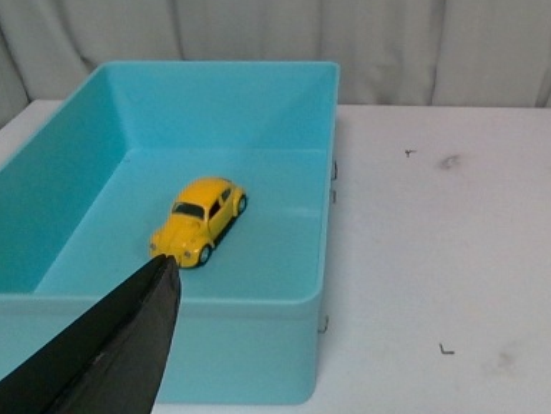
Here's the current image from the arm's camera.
Is the teal bin located at column 60, row 224 to the gripper's left or to its right? -> left
Which side of the fingers is the car located at column 208, row 205 on, and how far over? -> 12.0 cm left
Quick one: depth of the car located at column 208, row 205? -> 45.5 cm
